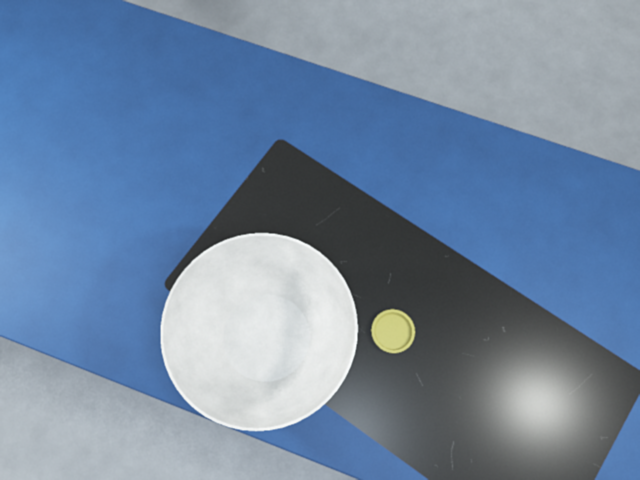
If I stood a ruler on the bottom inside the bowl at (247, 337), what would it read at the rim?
97 mm
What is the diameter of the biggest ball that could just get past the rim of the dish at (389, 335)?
50 mm
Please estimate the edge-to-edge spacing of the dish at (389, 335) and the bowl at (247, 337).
58 mm
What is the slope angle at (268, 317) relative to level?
0 degrees
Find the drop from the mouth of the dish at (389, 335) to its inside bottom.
7 mm
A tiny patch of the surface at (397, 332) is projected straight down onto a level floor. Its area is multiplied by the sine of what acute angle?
90 degrees
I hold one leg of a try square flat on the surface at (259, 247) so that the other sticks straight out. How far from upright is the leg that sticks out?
68 degrees
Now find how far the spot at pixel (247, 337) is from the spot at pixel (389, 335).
188 mm
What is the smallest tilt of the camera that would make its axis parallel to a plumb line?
16 degrees
